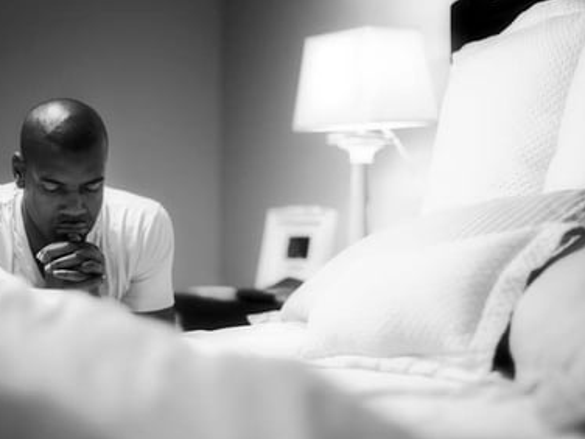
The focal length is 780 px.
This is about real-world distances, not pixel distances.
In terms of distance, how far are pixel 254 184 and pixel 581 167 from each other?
184cm

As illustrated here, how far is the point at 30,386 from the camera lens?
0.38 m

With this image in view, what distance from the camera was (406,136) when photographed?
7.52ft

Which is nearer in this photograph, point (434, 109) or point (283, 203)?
point (434, 109)

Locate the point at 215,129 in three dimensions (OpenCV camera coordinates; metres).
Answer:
(-0.30, -0.35, 3.02)

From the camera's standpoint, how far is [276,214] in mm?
2483

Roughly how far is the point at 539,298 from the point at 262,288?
4.51 feet

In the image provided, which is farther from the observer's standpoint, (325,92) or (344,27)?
(344,27)

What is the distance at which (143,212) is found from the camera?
6.28 ft

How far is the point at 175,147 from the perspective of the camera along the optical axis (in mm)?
2914

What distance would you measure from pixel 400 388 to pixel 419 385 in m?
0.03

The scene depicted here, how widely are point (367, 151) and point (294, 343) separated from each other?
3.45ft

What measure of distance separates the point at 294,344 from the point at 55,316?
2.20 ft

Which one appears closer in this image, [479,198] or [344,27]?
[479,198]

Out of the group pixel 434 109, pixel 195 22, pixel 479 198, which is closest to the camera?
pixel 479 198

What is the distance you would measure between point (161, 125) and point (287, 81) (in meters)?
0.50

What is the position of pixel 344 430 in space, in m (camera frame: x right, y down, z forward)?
(0.03, 0.12, 0.44)

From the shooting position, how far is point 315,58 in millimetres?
2007

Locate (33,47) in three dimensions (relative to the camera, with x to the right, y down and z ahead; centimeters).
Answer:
(-85, -57, 256)

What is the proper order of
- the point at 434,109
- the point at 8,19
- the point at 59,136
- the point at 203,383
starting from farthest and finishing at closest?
the point at 8,19 → the point at 434,109 → the point at 59,136 → the point at 203,383

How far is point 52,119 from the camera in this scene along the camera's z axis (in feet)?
5.41

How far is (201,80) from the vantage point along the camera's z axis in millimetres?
2985

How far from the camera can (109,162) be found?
273cm
